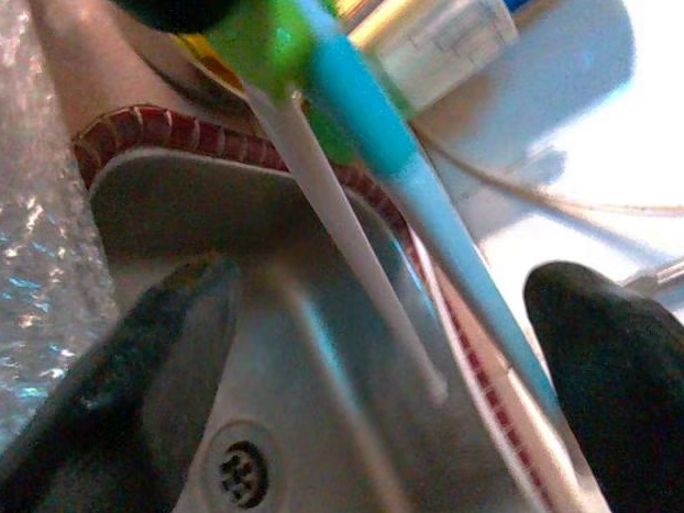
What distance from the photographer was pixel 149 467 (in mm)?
62

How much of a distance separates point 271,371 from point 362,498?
0.153m

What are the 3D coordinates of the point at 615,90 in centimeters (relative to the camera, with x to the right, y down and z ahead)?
(26.0, -15.8, 42.2)

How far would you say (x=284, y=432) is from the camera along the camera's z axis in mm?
414

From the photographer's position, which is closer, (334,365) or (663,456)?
(663,456)

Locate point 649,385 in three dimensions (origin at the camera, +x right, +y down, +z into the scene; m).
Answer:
(0.044, 0.019, 0.065)

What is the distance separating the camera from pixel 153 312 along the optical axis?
0.223 ft

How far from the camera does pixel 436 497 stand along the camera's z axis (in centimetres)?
42.6

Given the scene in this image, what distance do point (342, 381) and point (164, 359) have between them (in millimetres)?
421

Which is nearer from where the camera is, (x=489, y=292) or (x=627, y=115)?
(x=489, y=292)

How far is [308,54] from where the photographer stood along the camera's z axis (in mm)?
55

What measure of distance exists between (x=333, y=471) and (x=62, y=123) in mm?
383

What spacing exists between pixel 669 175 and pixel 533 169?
11.5 centimetres

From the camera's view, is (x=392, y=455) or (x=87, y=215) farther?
(x=392, y=455)

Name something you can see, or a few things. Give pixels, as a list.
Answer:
- thin white stick (345,235)
- brush (433,212)

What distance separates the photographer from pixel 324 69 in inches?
2.20

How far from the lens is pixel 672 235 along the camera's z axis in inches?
15.70

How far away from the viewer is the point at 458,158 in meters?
0.493
